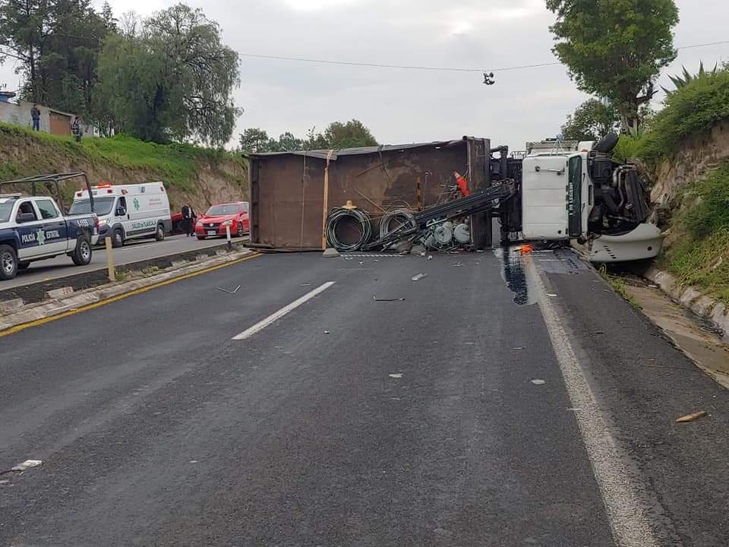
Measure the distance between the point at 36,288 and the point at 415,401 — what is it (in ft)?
28.3

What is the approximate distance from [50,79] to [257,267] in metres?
51.2

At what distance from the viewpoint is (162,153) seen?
55156 millimetres

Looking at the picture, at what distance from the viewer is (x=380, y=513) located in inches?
166

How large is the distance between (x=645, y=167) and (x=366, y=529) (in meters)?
18.1

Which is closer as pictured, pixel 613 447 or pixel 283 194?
pixel 613 447

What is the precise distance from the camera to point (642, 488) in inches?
176

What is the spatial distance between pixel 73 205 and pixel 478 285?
747 inches

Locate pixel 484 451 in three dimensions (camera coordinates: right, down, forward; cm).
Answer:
(76, 113, 515)

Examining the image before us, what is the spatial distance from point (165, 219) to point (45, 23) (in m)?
35.9

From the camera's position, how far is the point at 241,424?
586 centimetres

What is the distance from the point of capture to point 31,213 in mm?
18344

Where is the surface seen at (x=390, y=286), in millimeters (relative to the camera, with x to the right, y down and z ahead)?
(449, 215, 13883)

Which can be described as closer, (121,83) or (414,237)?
(414,237)

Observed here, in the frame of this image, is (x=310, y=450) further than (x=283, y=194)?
No

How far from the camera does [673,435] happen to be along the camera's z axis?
17.6ft

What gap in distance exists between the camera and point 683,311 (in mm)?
12797

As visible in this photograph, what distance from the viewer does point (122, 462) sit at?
511 centimetres

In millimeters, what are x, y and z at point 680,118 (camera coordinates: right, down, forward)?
(7006, -3423, 17938)

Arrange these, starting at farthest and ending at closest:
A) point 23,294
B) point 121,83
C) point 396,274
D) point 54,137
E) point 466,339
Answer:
point 121,83
point 54,137
point 396,274
point 23,294
point 466,339

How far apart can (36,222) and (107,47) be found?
37666mm

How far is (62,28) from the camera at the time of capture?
6125 centimetres

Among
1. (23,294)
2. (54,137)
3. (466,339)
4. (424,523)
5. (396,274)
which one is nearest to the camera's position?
(424,523)
